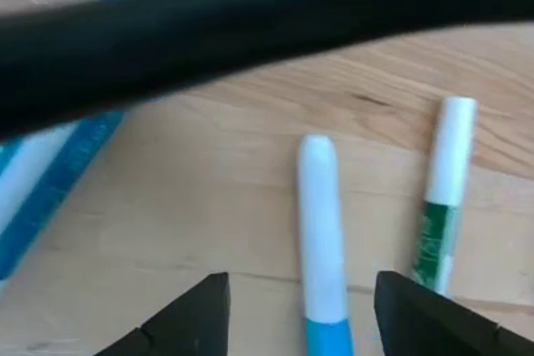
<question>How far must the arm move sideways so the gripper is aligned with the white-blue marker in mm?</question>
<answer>Right 6 millimeters</answer>
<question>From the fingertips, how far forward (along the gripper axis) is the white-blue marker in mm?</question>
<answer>11 millimeters</answer>
